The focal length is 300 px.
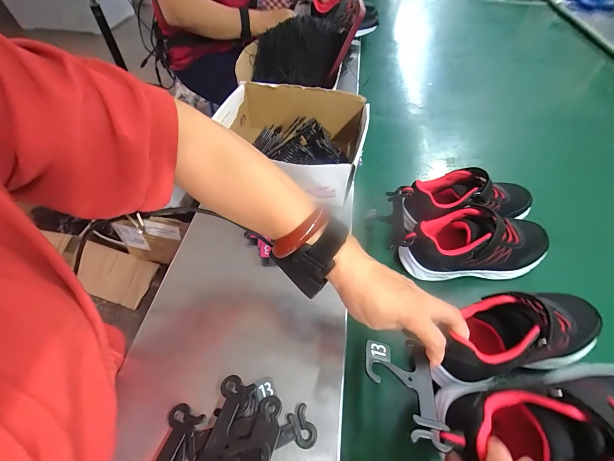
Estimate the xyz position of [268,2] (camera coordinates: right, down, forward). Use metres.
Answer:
(-0.172, -1.021, 1.332)

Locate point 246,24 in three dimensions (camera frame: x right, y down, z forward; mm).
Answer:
(-165, -558, 808)

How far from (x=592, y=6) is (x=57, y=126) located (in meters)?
1.865

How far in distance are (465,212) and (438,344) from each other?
218 millimetres

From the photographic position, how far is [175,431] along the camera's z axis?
0.283 meters

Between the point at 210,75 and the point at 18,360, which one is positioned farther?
the point at 210,75

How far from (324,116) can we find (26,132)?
46.2 cm

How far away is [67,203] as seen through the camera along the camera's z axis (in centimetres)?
22.1

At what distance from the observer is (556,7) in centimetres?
123.8

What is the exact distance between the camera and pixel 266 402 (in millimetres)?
298

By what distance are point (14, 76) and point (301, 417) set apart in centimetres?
34.4

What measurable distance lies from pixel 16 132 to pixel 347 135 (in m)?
0.482

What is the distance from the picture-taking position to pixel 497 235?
38.0 cm

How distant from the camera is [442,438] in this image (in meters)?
0.234

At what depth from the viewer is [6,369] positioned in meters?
0.152

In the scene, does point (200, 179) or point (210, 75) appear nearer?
point (200, 179)

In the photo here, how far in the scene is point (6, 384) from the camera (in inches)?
5.96

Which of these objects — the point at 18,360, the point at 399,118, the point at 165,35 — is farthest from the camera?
the point at 165,35

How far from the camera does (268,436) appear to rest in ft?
0.895

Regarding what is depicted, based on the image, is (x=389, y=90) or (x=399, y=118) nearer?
(x=399, y=118)

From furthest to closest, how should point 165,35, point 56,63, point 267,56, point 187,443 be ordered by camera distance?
point 165,35 → point 267,56 → point 187,443 → point 56,63

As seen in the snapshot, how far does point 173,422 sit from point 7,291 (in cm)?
20.2

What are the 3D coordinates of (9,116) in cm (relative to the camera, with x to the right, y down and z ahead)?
(-17.1, -6.6, 17.1)
